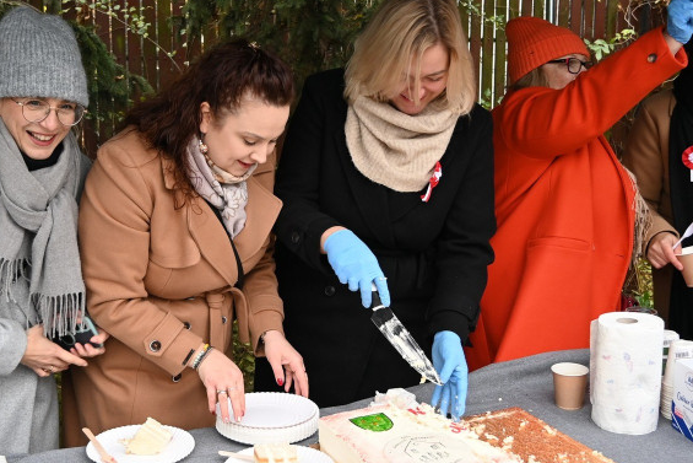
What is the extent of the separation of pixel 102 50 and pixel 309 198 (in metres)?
2.64

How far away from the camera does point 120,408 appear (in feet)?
6.75

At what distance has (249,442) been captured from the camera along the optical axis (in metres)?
1.76

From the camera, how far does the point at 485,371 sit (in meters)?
2.25

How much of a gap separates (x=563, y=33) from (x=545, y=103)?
296 millimetres

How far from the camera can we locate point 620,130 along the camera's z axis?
6545mm

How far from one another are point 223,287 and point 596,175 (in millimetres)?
1255

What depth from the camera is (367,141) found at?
2.36 metres

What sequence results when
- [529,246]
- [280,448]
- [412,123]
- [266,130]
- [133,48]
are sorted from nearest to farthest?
[280,448], [266,130], [412,123], [529,246], [133,48]

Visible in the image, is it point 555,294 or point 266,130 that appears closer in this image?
point 266,130

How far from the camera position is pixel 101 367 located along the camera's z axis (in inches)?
81.3

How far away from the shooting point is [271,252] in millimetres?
2338

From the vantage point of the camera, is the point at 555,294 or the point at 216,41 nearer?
the point at 555,294

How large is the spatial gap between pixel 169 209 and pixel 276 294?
427 millimetres

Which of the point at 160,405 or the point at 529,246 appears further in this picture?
the point at 529,246

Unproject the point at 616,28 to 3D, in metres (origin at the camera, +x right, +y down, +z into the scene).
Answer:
(2.30, -1.74, 7.40)

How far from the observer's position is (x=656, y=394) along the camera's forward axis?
73.5 inches

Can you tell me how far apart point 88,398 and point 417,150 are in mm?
1099

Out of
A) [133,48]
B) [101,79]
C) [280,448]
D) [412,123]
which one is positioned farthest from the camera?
[133,48]

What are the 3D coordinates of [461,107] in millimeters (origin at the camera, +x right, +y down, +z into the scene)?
(312, -338, 2314)

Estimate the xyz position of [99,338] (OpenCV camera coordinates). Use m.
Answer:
(-0.58, 0.25, 1.92)

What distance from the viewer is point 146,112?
2.05 metres

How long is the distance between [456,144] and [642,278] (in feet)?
18.4
